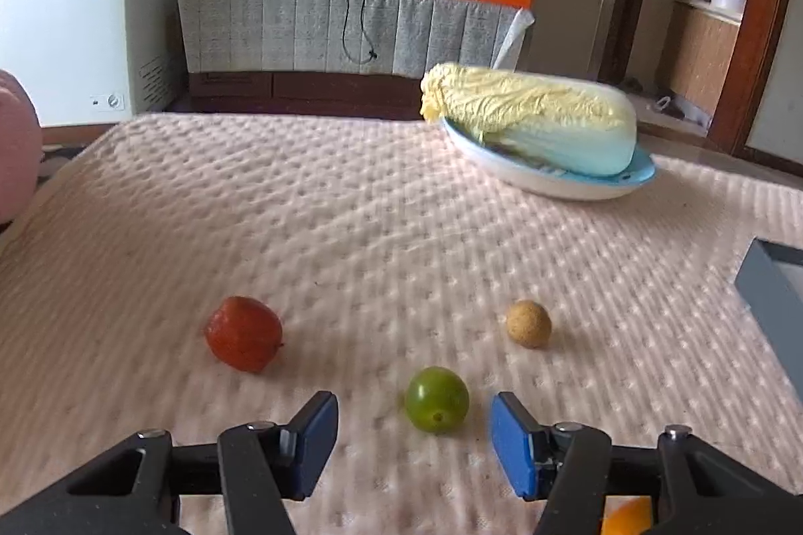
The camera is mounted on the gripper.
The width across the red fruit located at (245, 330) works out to 3 cm.
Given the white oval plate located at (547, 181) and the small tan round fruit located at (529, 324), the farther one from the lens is the white oval plate.
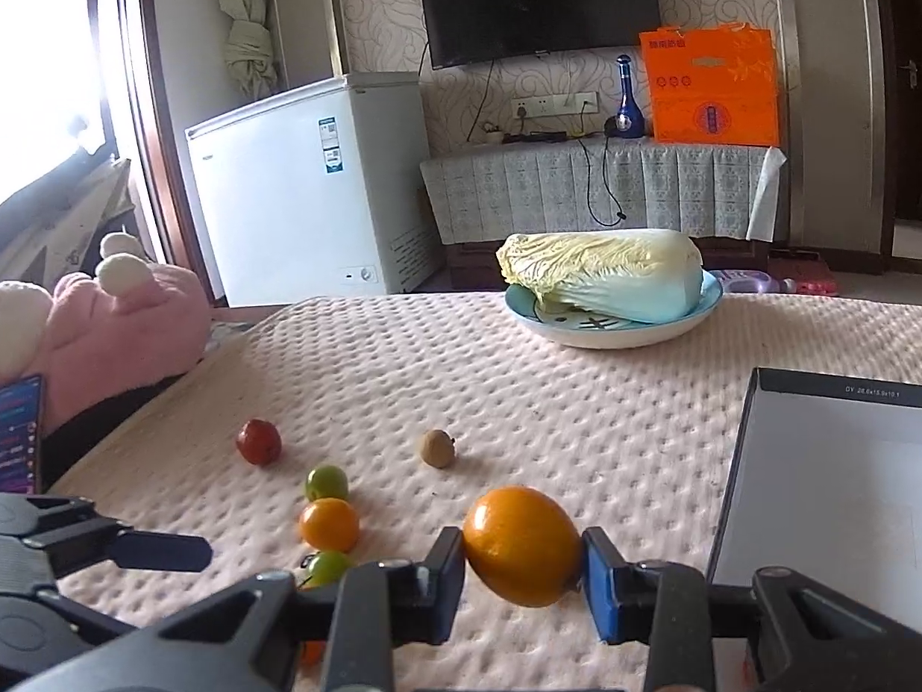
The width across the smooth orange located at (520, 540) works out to 3 cm.
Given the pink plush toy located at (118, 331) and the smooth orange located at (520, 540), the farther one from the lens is the pink plush toy.
